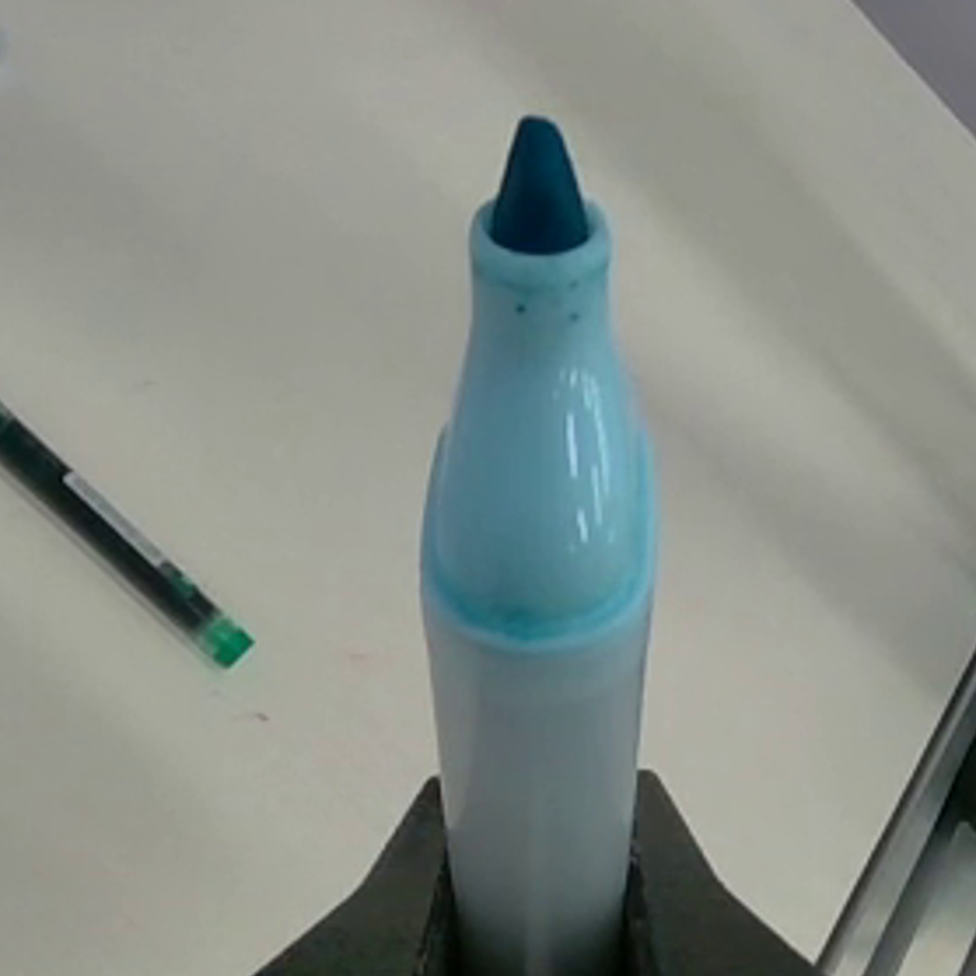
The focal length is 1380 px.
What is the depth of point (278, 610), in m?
0.348
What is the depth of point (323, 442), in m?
0.376
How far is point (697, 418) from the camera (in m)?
0.462
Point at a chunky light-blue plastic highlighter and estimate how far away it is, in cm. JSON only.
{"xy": [536, 627], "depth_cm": 7.9}
